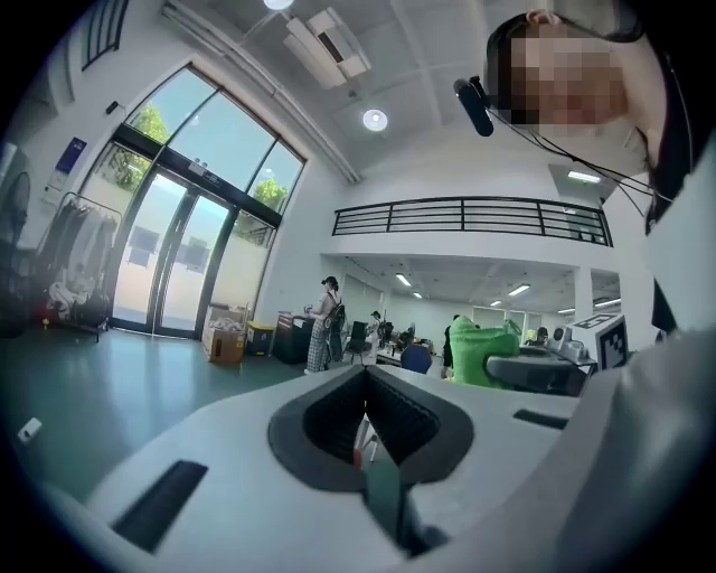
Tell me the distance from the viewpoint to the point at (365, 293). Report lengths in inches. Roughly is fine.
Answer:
Looks like 251 inches.
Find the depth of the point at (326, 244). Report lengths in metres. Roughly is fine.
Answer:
4.14 metres.
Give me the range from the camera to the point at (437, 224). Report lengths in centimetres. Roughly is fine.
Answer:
About 306 centimetres from the camera.
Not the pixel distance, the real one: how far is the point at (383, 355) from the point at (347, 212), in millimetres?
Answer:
About 3557 millimetres apart.
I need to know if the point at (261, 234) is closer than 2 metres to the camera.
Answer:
no
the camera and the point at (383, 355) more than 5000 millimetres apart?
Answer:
no
